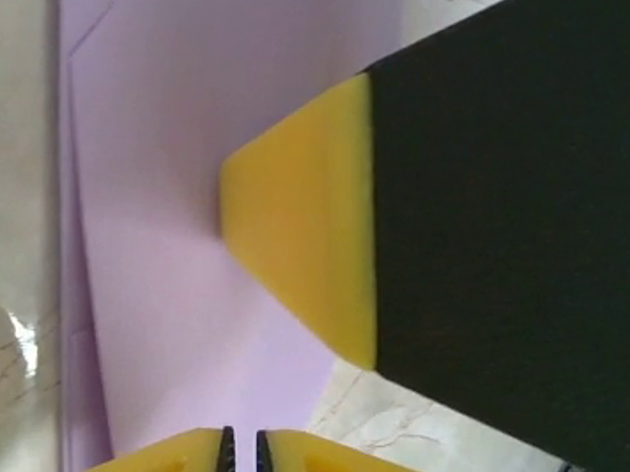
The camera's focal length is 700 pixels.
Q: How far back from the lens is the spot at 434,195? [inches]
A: 3.1 inches
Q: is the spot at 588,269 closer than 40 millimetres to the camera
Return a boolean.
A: false
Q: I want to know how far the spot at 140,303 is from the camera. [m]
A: 0.111 metres
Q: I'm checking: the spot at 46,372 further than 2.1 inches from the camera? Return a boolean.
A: true
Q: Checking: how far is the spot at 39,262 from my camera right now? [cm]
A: 9.4 centimetres
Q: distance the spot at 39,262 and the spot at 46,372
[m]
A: 0.016 metres
